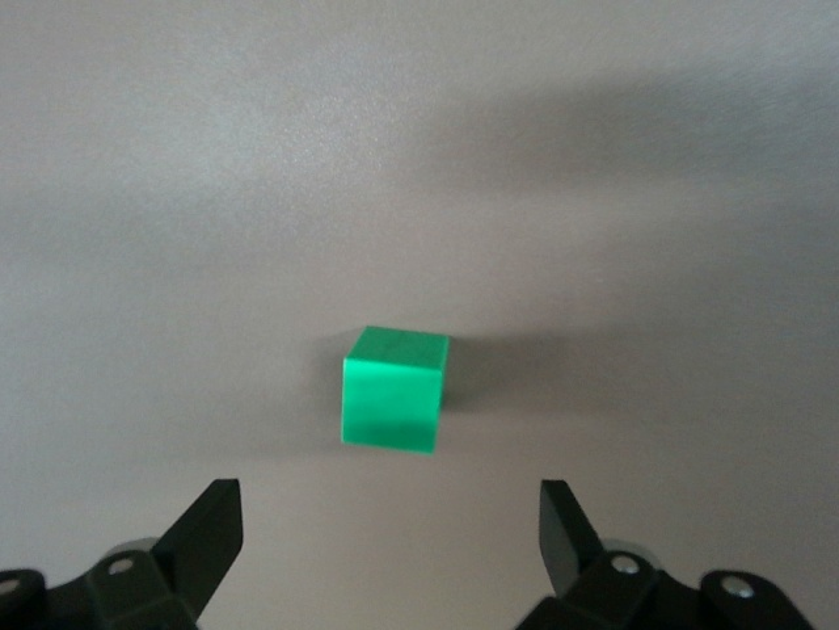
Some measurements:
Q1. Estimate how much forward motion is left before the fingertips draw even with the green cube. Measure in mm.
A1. 17 mm

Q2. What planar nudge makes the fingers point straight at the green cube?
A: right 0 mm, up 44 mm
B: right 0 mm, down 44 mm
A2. A

